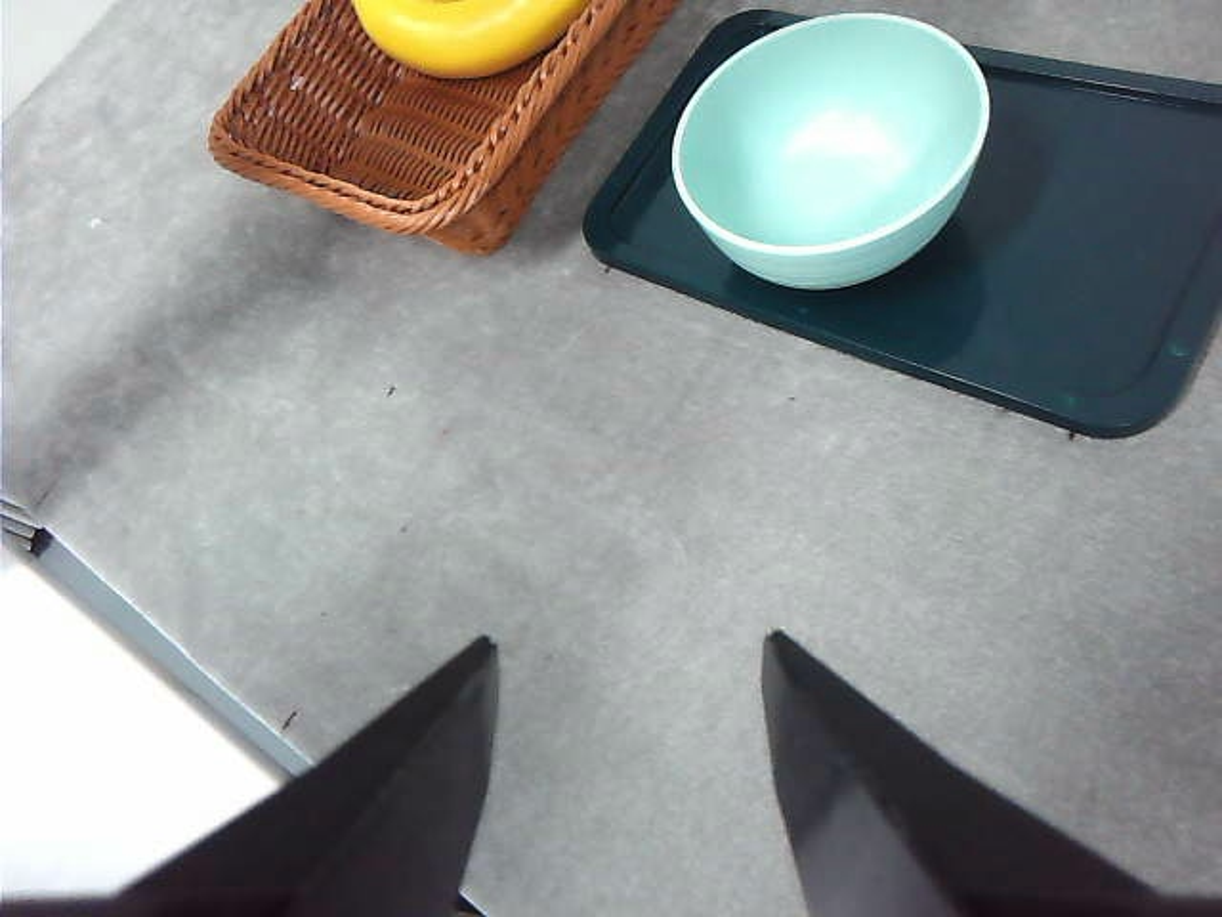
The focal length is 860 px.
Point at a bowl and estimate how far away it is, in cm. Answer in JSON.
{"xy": [837, 144], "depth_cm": 38.4}
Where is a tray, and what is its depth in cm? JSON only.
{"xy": [1070, 289], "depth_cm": 33.5}
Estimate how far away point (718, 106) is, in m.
0.366
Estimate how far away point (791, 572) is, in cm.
32.5
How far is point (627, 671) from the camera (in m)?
0.328
